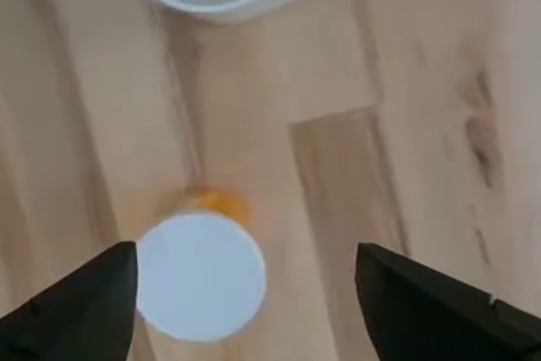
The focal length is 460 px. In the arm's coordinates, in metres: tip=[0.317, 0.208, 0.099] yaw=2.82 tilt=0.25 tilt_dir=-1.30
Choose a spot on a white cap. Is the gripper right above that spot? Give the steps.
White cap: pixel (203, 281)
Where the gripper would land: (264, 188)
Offset right in the image: about -0.017 m
Offset up in the image: about -0.019 m
Image right, in the arm's axes = (cos(yaw), sin(yaw)) = (cos(2.82), sin(2.82)) = (-0.949, 0.316)
Image up, in the arm's axes = (-sin(yaw), cos(yaw)) = (-0.316, -0.949)
Move = offset right * image right + offset up * image up = -0.017 * (-0.949, 0.316) + (-0.019) * (-0.316, -0.949) = (0.022, 0.013) m
New position = tip + move = (0.317, 0.208) + (0.022, 0.013) = (0.339, 0.221) m
Distance to move = sqrt(0.022^2 + 0.013^2) = 0.026 m
Lined up (within 0.02 m)? 0.026 >= 0.02, so no
